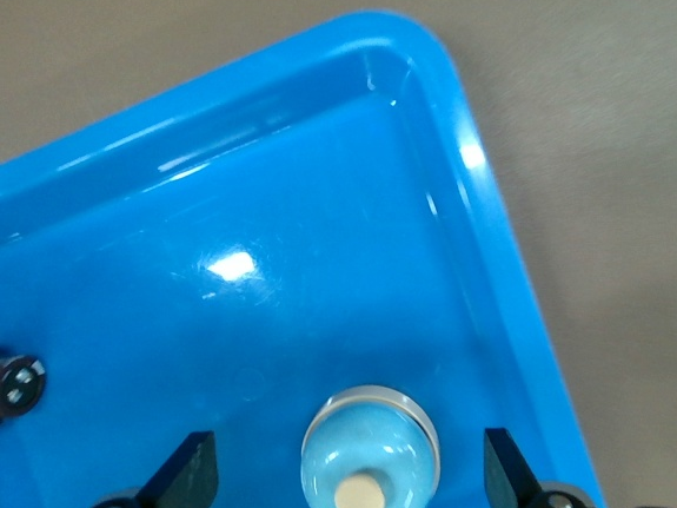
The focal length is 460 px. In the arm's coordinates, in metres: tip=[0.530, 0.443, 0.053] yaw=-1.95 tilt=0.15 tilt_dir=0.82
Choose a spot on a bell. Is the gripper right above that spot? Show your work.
Bell: at (370, 462)
Where the gripper would land: (360, 414)
Error right in the picture ≈ 0.005 m
Error up in the picture ≈ -0.015 m
Picture right, in the arm's axes = (cos(yaw), sin(yaw)) = (cos(-1.95), sin(-1.95)) = (-0.370, -0.929)
Picture up, in the arm's axes = (-sin(yaw), cos(yaw)) = (0.929, -0.370)
Move = error right × picture right + error up × picture up = 0.005 × (-0.370, -0.929) + (-0.015) × (0.929, -0.370) = (-0.016, 0.001) m
Goal = tip + move = (0.530, 0.443) + (-0.016, 0.001) = (0.514, 0.444) m
Length of the move = √((-0.016)² + 0.001²) = 0.016 m
Lined up (within 0.02 m)? 0.016 < 0.02, so yes
